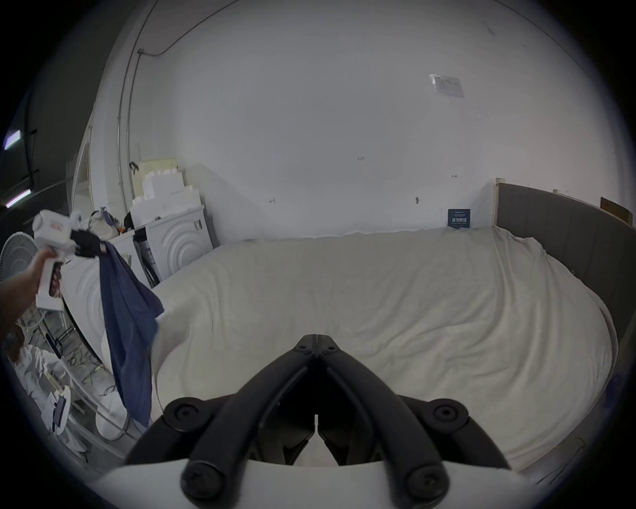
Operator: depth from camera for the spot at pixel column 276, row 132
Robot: approximately 108.7 cm
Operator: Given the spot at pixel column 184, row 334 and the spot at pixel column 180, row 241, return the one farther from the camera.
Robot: the spot at pixel column 180, row 241
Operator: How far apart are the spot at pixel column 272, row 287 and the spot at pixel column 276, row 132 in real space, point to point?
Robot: approximately 105.0 cm
